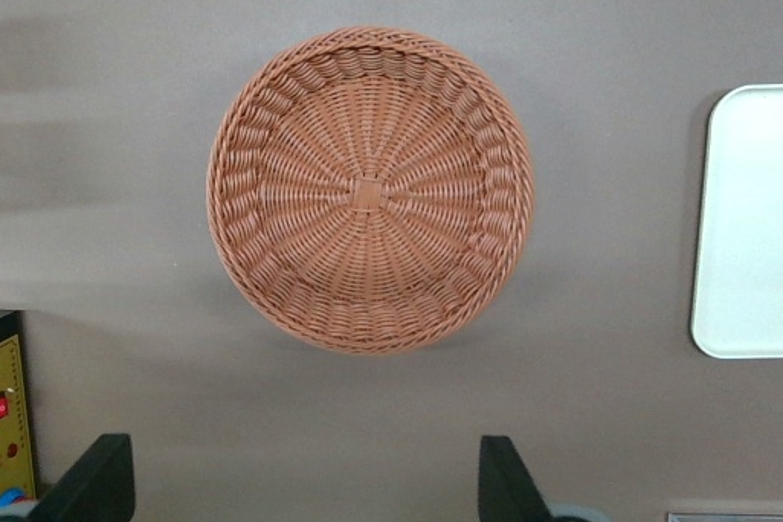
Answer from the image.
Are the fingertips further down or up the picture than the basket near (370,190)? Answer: down
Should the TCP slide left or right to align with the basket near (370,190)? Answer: right
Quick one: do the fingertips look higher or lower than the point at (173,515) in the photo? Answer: higher
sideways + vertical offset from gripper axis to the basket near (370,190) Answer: 29 mm to the right, 46 mm up
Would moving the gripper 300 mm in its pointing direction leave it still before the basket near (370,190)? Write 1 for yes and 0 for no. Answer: 1
